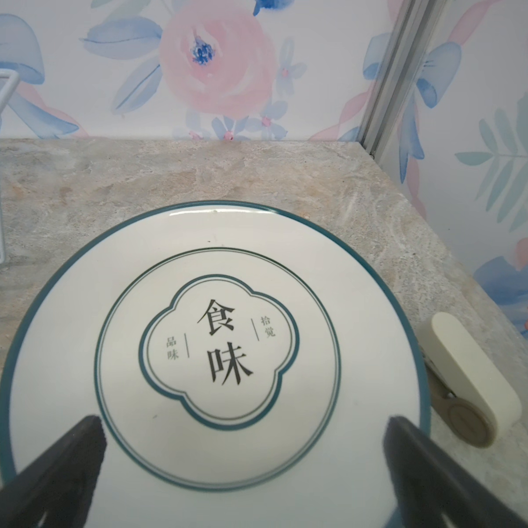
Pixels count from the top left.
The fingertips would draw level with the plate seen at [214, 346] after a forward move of 65 mm.
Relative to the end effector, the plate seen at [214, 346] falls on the left.
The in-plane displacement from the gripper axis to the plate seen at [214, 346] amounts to 15 mm to the left and 24 mm down.
